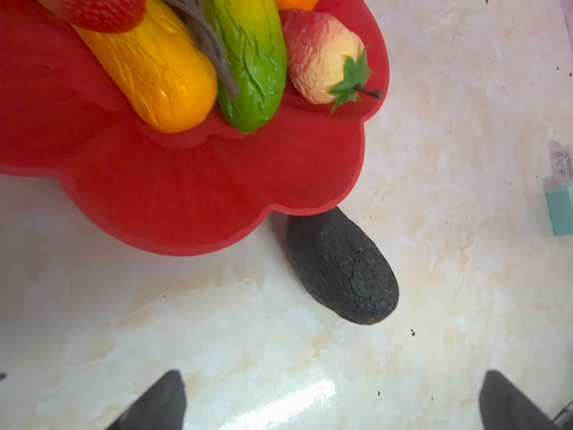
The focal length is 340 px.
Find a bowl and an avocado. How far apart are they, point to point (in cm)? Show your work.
Bowl: pixel (173, 189), depth ≈ 16.7 cm
Avocado: pixel (342, 272), depth ≈ 19.8 cm
Difference across the image ≈ 9.6 cm
Depth difference = 19.8 − 16.7 = 3.1 cm
Straight-line distance = √(difference across the image² + depth difference²) = √(9.6² + 3.1²) = 10.1 cm
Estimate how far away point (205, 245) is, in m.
0.150
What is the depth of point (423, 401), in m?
0.277
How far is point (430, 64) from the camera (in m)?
0.360
